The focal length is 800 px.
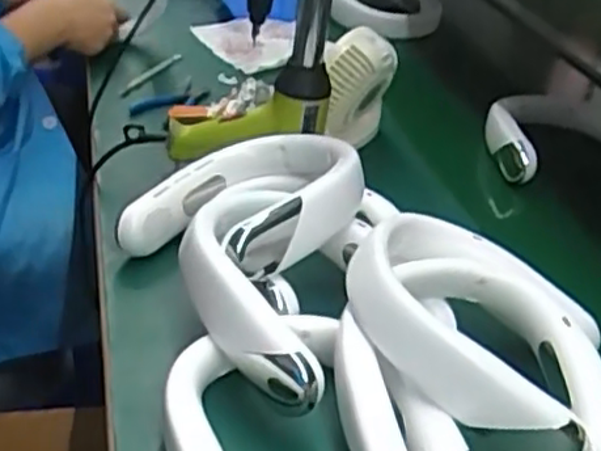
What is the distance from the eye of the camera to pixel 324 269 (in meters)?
0.70

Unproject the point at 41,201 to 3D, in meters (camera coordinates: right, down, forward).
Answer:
(-0.353, -0.033, 1.087)

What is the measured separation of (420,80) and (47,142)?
2.325 ft

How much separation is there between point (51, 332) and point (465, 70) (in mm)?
879

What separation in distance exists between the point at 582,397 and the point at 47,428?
0.55m

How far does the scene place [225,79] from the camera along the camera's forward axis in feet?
3.60

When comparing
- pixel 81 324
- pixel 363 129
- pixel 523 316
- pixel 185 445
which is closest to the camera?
pixel 185 445

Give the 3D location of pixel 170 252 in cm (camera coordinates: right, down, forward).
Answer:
(-11.9, 2.5, 73.5)

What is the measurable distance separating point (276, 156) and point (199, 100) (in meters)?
0.28

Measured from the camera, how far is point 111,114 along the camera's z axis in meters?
1.01

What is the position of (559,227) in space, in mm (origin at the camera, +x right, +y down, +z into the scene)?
(321, 2, 988)

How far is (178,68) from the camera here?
110.9 cm

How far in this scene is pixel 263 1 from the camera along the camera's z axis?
987 millimetres

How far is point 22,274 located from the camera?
3.536ft

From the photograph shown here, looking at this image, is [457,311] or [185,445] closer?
[185,445]

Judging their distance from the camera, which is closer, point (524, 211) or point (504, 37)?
point (524, 211)

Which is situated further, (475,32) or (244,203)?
(475,32)

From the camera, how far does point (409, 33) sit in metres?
1.42

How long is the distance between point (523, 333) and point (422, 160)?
1.352ft

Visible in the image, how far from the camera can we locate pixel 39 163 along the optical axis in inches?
43.53

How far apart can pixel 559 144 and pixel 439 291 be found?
0.56 metres

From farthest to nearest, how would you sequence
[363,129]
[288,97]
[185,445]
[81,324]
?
[81,324]
[363,129]
[288,97]
[185,445]

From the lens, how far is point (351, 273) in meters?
0.61
